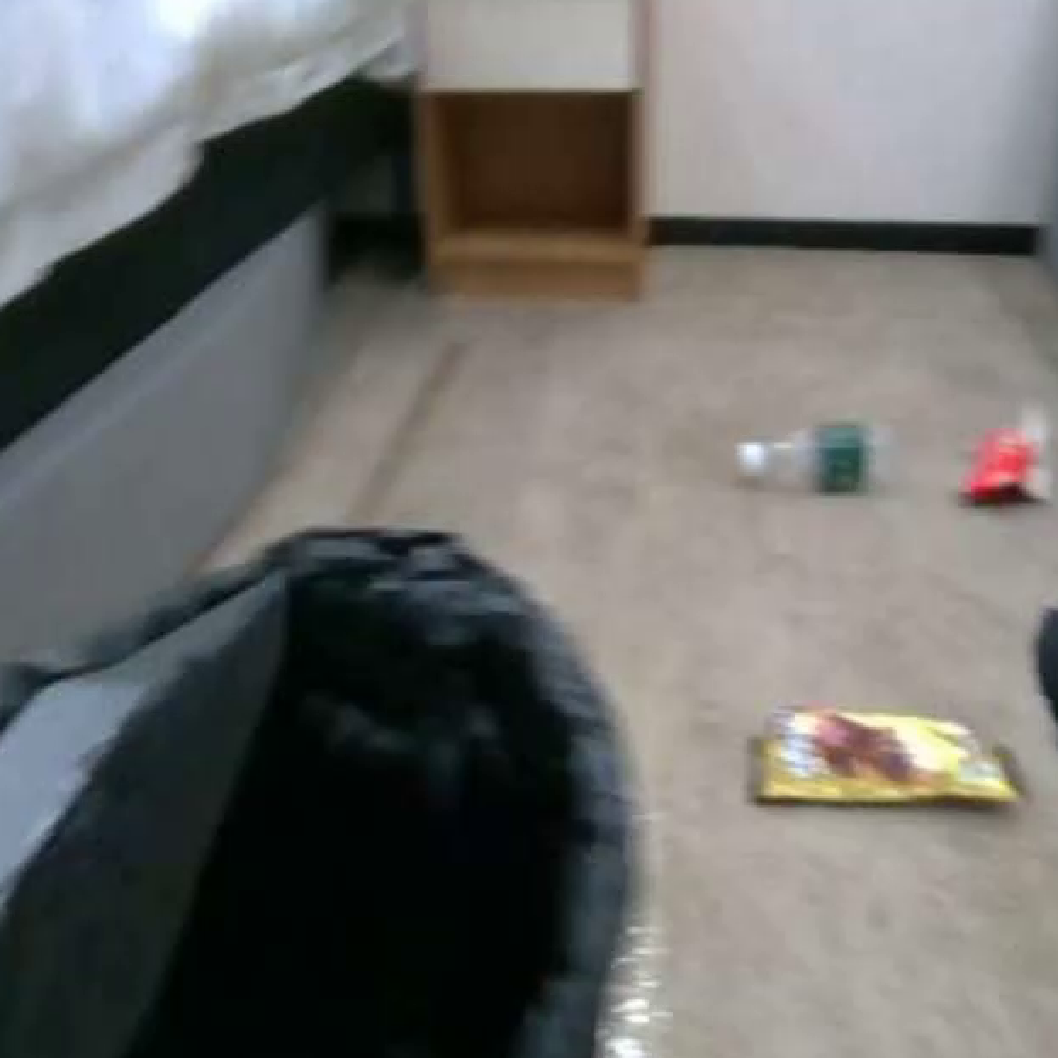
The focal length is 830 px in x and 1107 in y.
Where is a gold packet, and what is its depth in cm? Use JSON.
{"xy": [814, 754], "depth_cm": 68.9}
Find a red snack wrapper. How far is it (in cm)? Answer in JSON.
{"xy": [1012, 457], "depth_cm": 98.9}
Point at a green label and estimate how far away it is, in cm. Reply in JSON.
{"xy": [843, 445], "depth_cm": 99.8}
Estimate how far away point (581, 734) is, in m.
0.286
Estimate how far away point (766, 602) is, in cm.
86.3
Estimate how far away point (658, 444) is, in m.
1.121
